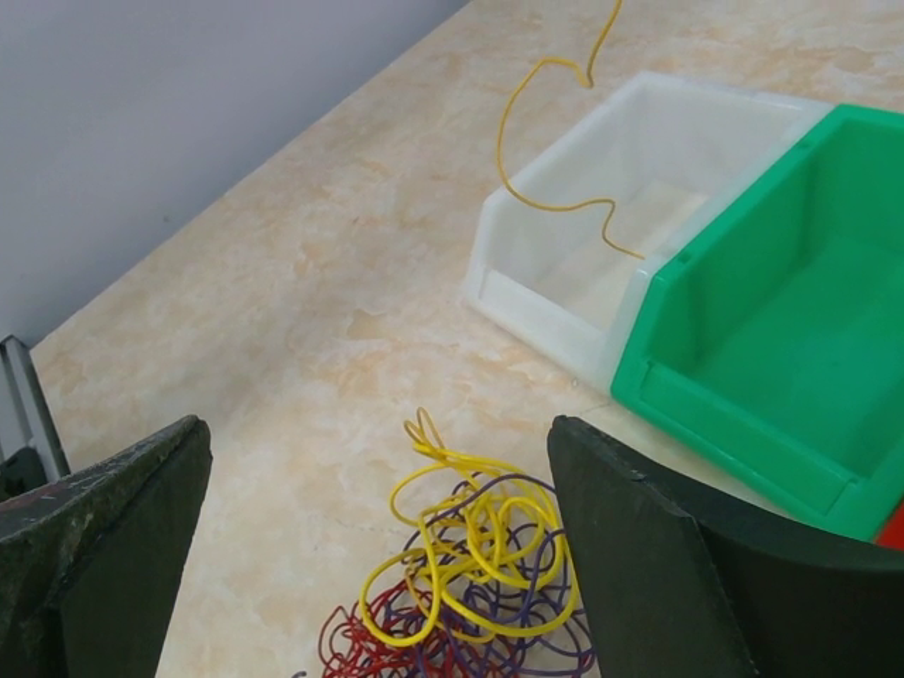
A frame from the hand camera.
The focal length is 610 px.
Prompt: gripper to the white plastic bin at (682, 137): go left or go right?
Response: Right

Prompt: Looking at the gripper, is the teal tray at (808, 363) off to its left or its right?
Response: Right

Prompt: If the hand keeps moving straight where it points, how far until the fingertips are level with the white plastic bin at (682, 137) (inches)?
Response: About 10.5 in

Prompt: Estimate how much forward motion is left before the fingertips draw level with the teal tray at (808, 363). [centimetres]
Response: About 10.9 cm

